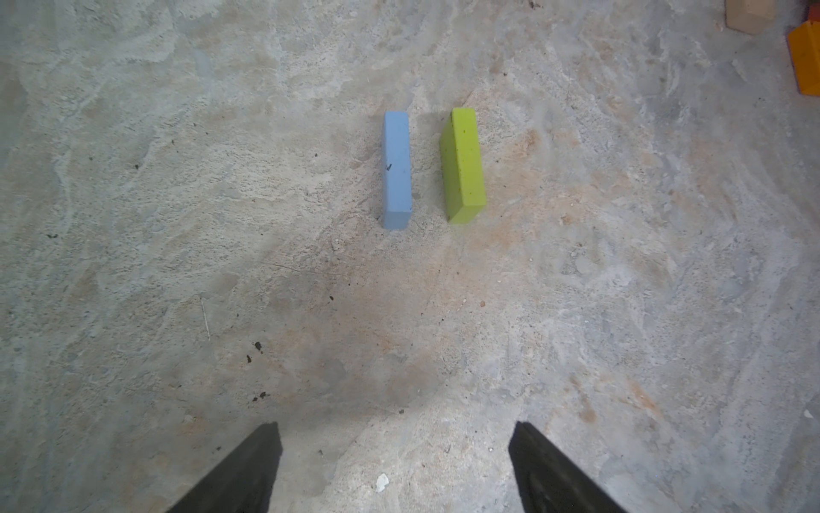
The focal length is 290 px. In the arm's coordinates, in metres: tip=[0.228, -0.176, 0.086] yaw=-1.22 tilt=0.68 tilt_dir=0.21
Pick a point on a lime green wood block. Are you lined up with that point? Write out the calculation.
Lime green wood block: at (465, 195)
Going straight down, the gripper lands at: (377, 393)
Gap right in the image ≈ 0.050 m
Gap up in the image ≈ 0.106 m
Image right, in the arm's axes = (cos(yaw), sin(yaw)) = (cos(-1.22), sin(-1.22)) = (0.344, -0.939)
Image up, in the arm's axes = (-sin(yaw), cos(yaw)) = (0.939, 0.344)
Move = gap right × image right + gap up × image up = 0.050 × (0.344, -0.939) + 0.106 × (0.939, 0.344) = (0.117, -0.010) m
Goal = tip + move = (0.228, -0.176) + (0.117, -0.010) = (0.345, -0.186) m
Length of the move = √(0.117² + (-0.010)²) = 0.117 m
Lined up (within 0.02 m)? 0.117 ≥ 0.02, so no
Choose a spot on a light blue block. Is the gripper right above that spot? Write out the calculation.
Light blue block: at (397, 123)
Going straight down, the gripper lands at: (377, 393)
Gap right in the image ≈ 0.008 m
Gap up in the image ≈ 0.148 m
Image right, in the arm's axes = (cos(yaw), sin(yaw)) = (cos(-1.22), sin(-1.22)) = (0.344, -0.939)
Image up, in the arm's axes = (-sin(yaw), cos(yaw)) = (0.939, 0.344)
Move = gap right × image right + gap up × image up = 0.008 × (0.344, -0.939) + 0.148 × (0.939, 0.344) = (0.142, 0.043) m
Goal = tip + move = (0.228, -0.176) + (0.142, 0.043) = (0.370, -0.133) m
Length of the move = √(0.142² + 0.043²) = 0.148 m
Lined up (within 0.02 m)? 0.148 ≥ 0.02, so no
